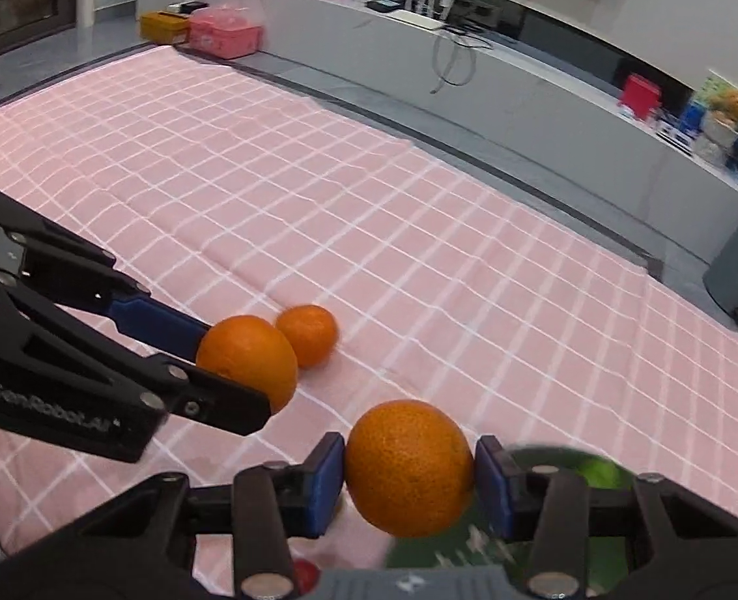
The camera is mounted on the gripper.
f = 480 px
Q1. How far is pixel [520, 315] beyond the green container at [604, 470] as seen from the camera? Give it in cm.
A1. 20.1 cm

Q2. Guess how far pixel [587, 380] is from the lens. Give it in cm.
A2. 38.6 cm

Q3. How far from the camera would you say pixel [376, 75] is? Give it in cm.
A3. 171.3 cm

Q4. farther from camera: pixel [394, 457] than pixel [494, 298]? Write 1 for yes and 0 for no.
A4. 0

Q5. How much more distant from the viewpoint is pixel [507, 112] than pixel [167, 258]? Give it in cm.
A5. 115.0 cm

